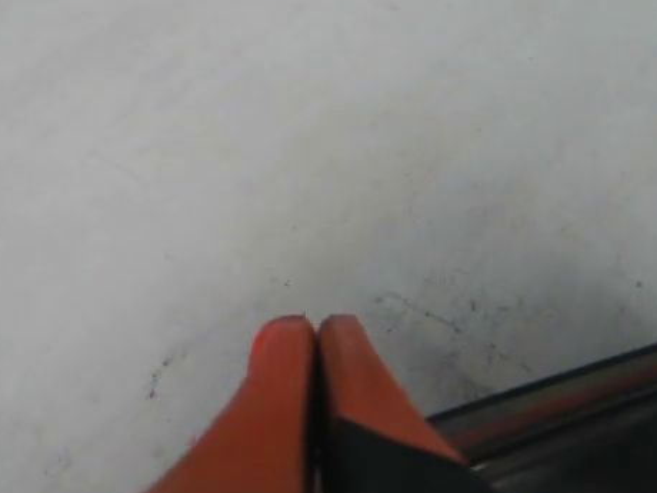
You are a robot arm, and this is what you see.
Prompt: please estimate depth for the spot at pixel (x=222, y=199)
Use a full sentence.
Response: The camera is separated from the spot at pixel (x=222, y=199) by 25.1 centimeters.

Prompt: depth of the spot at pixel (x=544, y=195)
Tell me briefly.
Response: The depth of the spot at pixel (x=544, y=195) is 29.4 centimeters.

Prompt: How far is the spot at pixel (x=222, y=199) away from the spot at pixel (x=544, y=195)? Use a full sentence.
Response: The spot at pixel (x=222, y=199) and the spot at pixel (x=544, y=195) are 13.5 centimeters apart.

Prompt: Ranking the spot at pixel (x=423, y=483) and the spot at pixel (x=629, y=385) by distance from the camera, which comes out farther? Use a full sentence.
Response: In terms of distance to the camera, between the spot at pixel (x=423, y=483) and the spot at pixel (x=629, y=385) the larger belongs to the spot at pixel (x=629, y=385).

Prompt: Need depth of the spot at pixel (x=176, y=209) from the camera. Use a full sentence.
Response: Measured from the camera, the spot at pixel (x=176, y=209) is 24.4 centimeters away.

